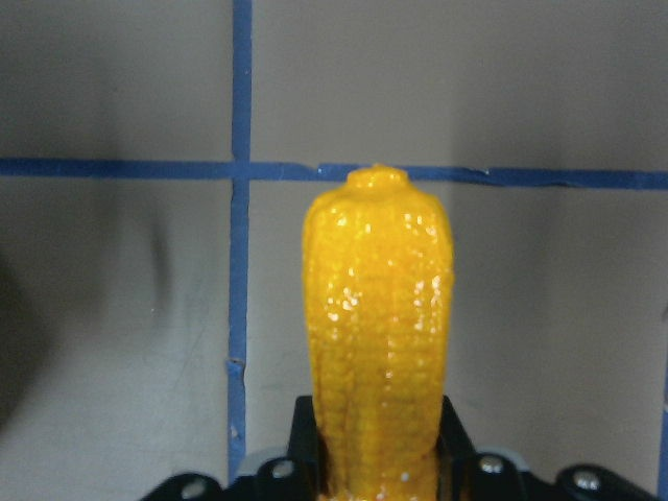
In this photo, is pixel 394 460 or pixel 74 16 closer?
pixel 394 460

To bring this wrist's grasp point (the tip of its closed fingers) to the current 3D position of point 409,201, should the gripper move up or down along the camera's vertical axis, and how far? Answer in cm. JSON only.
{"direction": "up", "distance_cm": 7.1}

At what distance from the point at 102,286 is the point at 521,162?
234 mm

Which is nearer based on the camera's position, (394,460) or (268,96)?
(394,460)

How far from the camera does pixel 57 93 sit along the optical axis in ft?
0.850

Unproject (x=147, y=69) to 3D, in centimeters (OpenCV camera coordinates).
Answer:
(-10.0, -9.6, 25.6)

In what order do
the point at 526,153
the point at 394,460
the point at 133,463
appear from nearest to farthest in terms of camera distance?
the point at 394,460 < the point at 526,153 < the point at 133,463

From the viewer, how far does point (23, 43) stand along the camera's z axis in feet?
0.848

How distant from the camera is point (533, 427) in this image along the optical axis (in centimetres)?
26.2

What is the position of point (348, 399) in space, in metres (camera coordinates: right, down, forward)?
(0.003, 0.040, 0.129)

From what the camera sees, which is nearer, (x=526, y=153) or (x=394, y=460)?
(x=394, y=460)

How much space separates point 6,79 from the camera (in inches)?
10.23

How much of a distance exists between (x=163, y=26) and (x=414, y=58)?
133 mm

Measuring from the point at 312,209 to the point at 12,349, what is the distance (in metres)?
0.229

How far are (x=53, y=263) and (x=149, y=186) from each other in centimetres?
6.9

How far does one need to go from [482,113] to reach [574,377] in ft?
0.487

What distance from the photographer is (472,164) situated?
9.95 inches

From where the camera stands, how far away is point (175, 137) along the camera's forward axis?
0.258 m

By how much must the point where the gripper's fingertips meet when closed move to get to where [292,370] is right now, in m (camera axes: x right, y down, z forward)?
(-0.035, 0.008, 0.105)

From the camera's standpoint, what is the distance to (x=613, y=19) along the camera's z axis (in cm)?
24.4

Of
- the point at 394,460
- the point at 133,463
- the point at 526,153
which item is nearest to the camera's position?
the point at 394,460

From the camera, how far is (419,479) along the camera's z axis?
0.132 metres

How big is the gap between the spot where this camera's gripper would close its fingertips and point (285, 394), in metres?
0.115

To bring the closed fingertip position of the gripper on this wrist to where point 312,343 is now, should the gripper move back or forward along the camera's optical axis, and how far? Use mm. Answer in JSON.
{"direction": "back", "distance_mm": 25}

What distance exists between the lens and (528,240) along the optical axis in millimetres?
255

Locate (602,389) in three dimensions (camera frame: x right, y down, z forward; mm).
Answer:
(143, 75, 260)

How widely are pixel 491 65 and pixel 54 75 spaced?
0.230m
